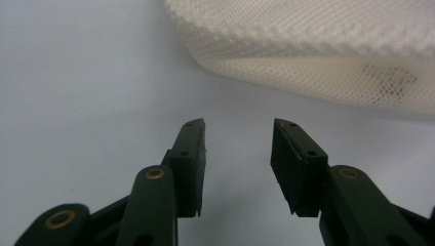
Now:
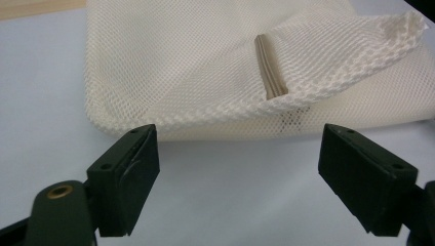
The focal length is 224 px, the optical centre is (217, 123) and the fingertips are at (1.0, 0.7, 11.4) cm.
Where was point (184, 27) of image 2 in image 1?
out of view
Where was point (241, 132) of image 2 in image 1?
[328, 89]
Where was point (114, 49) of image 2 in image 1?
out of view
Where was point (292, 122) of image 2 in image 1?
[395, 92]
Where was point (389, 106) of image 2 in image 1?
out of view
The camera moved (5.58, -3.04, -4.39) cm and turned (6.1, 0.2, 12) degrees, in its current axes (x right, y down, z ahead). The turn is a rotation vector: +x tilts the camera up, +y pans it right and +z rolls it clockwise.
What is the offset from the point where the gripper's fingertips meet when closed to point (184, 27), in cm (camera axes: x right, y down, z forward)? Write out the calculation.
In image 1: out of view, so can't triangulate
Depth by eye ≈ 26.5 cm
Right of the camera ≈ -4.0 cm
Down from the camera ≈ -11.5 cm
Offset = (right, down, depth) - fingertips = (-4.0, -11.5, 26.5) - (1.0, 0.7, 11.4) = (-5.0, -12.2, 15.1) cm
Would closing now pinch that exact spot? no
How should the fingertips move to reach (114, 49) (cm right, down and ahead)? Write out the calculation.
In image 1: out of view, so can't triangulate
Depth by eye ≈ 20.9 cm
Right of the camera = (x - centre x) × depth / focal length = (114 - 217) × 20.9 / 224 = -9.6 cm
Down from the camera = (y - centre y) × depth / focal length = (49 - 123) × 20.9 / 224 = -6.9 cm
Offset = (right, down, depth) - fingertips = (-9.6, -6.9, 20.9) - (1.0, 0.7, 11.4) = (-10.6, -7.6, 9.5) cm
Would closing now pinch that exact spot? no
